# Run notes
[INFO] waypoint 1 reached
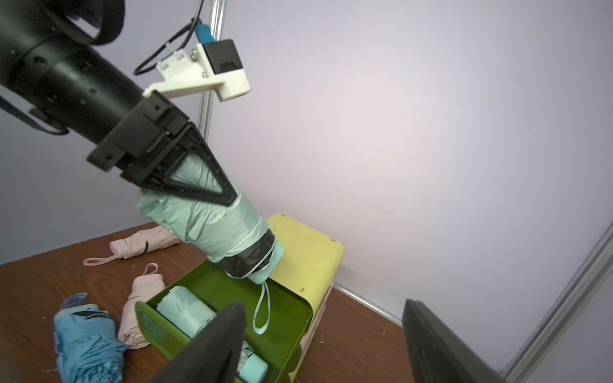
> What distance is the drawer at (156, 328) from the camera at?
Estimated at 26.6 centimeters.
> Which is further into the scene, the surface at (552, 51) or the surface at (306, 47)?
The surface at (306, 47) is the farther one.
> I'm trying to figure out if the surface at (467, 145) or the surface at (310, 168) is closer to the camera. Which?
The surface at (467, 145) is nearer.
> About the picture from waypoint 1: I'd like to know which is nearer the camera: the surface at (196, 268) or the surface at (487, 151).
The surface at (196, 268) is nearer.
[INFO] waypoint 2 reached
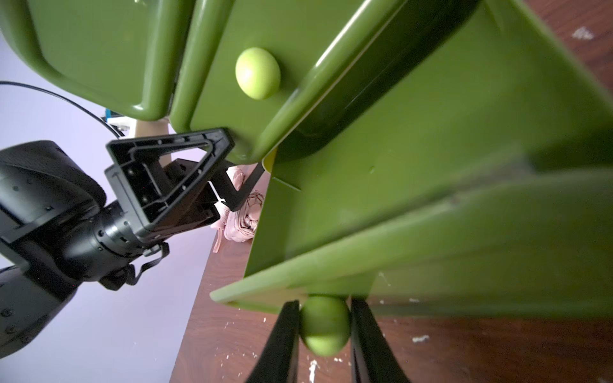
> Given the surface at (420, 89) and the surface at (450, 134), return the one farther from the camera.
The surface at (420, 89) is farther.
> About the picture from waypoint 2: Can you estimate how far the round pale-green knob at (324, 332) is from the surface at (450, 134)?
Estimated: 10.3 centimeters.
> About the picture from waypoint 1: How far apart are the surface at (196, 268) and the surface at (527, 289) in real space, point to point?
Just about 75.8 centimeters.
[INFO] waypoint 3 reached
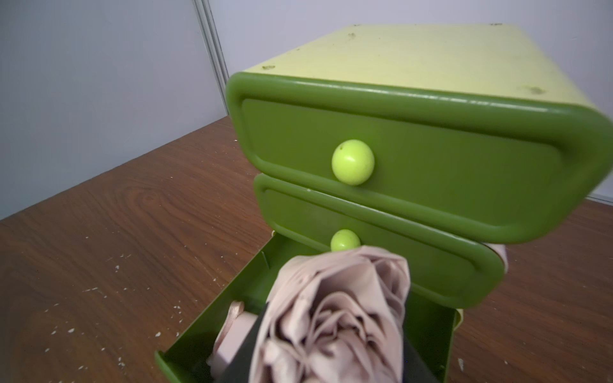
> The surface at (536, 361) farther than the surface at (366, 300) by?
Looks like 13.4 centimeters.
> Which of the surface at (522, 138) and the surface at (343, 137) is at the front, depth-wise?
The nearer one is the surface at (522, 138).
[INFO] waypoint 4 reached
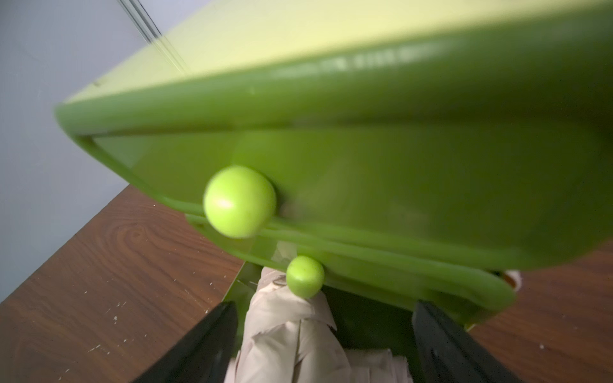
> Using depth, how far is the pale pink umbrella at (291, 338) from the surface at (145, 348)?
It comes to 23.3 centimeters.
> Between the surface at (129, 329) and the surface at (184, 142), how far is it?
It's about 33.9 centimeters.
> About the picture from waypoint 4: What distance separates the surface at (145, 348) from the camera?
It's about 25.5 centimeters away.
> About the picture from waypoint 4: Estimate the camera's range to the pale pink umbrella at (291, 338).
That's 14.2 centimeters.
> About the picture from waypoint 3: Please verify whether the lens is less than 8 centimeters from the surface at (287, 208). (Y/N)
N
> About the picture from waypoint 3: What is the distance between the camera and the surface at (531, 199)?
9.7 centimeters.
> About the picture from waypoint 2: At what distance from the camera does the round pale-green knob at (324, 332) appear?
8.0 centimeters from the camera.
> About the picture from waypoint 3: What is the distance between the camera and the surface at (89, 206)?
Approximately 42.1 centimeters.
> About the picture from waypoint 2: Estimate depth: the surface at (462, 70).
The surface at (462, 70) sits about 11.3 centimeters away.
